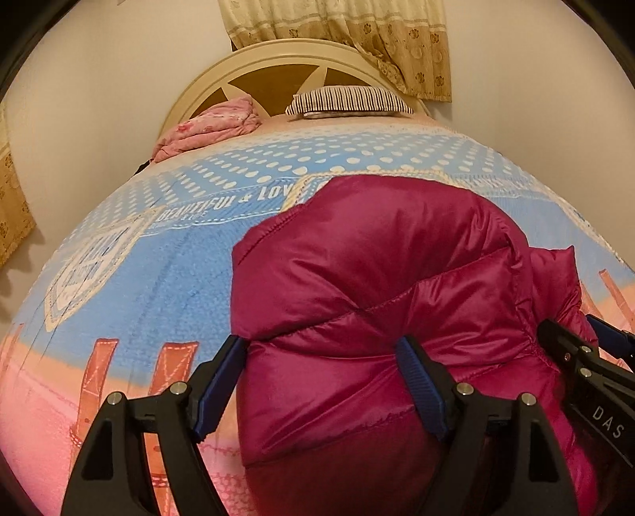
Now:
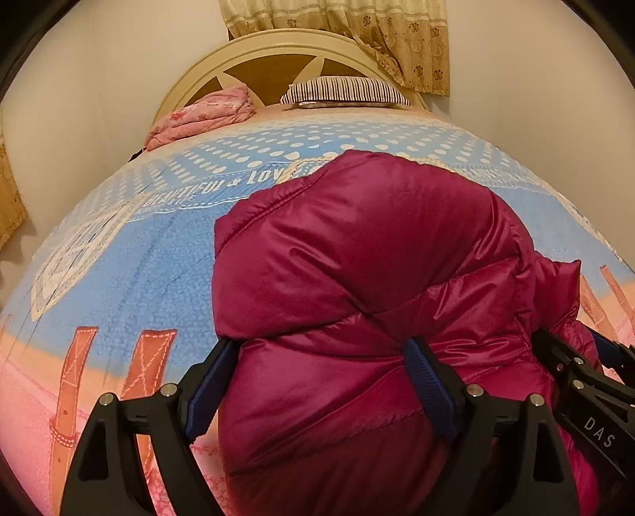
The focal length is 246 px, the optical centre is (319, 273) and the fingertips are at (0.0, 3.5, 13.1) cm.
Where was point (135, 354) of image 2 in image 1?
[159, 365]
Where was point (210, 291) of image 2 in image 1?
[228, 306]
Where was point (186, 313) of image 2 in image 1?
[207, 326]
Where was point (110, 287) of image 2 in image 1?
[128, 301]
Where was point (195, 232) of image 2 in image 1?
[211, 248]
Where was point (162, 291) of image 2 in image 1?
[182, 306]
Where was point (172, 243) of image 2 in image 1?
[188, 259]
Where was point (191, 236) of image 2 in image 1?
[207, 252]
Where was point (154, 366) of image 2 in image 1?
[178, 376]
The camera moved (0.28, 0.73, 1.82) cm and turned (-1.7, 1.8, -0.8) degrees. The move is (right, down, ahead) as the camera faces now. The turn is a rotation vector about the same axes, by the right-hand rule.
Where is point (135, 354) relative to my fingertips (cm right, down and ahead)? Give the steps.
In image 1: (159, 365)
Lens distortion: too large to triangulate
Depth: about 15.1 cm
Right of the camera: about -15.0 cm
Down from the camera: about 6.7 cm
Offset = (right, down, depth) - fingertips = (-15.0, 6.7, 15.1) - (0.0, 3.5, 13.1) = (-15.0, 3.2, 2.0) cm
Is that point where the fingertips would close? no
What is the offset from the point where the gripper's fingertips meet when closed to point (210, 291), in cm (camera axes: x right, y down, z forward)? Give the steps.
In image 1: (228, 306)
Lens distortion: small
With the camera's turn undone = (228, 306) rotated by (1.7, -1.8, 0.8) degrees = (219, 298)
Parallax in x = 219 - 210 = 9 px, too small to triangulate
Depth: about 19.6 cm
Right of the camera: about -9.4 cm
Down from the camera: about 1.6 cm
Offset = (right, down, depth) - fingertips = (-9.4, 1.6, 19.6) - (0.0, 3.5, 13.1) = (-9.4, -1.9, 6.5) cm
Is that point where the fingertips would close? no
